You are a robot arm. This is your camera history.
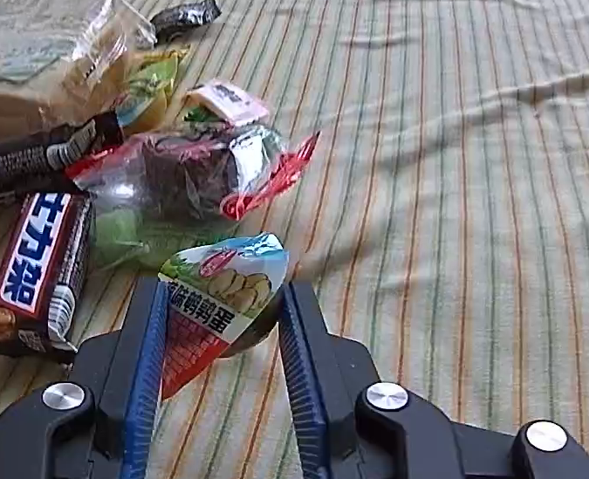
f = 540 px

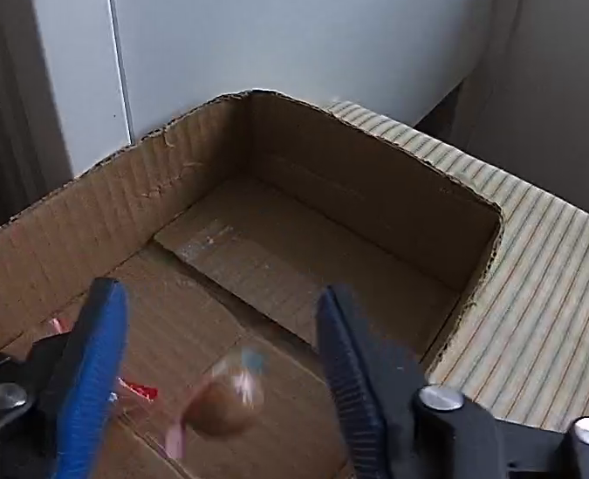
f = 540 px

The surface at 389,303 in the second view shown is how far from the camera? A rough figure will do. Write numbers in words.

twenty-seven centimetres

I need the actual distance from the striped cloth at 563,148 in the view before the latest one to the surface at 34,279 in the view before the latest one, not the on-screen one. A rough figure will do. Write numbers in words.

twenty-one centimetres

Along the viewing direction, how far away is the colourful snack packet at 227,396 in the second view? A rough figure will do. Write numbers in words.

twenty-three centimetres

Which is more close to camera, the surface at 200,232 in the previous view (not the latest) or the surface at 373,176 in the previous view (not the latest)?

the surface at 200,232 in the previous view (not the latest)

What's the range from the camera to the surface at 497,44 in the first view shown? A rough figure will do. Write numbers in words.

twenty-five centimetres

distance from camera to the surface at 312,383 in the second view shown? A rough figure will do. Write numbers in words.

twenty-four centimetres

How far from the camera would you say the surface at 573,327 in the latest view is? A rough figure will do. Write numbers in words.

twenty-seven centimetres

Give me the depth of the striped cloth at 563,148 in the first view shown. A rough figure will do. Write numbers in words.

twenty centimetres

